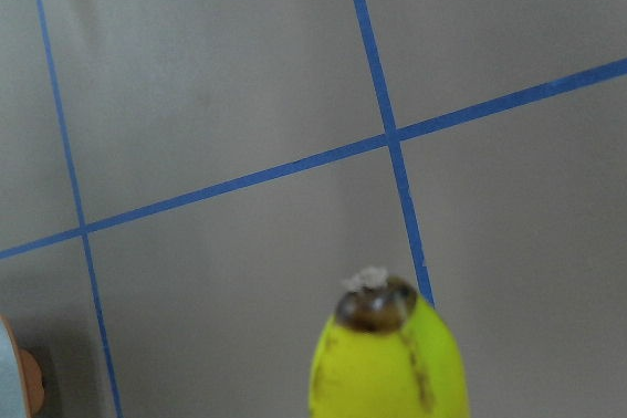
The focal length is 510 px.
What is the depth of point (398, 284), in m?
0.111
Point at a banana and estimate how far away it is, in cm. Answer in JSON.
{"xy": [389, 406], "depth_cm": 10.4}
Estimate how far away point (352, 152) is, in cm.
42.4
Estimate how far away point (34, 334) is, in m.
0.653
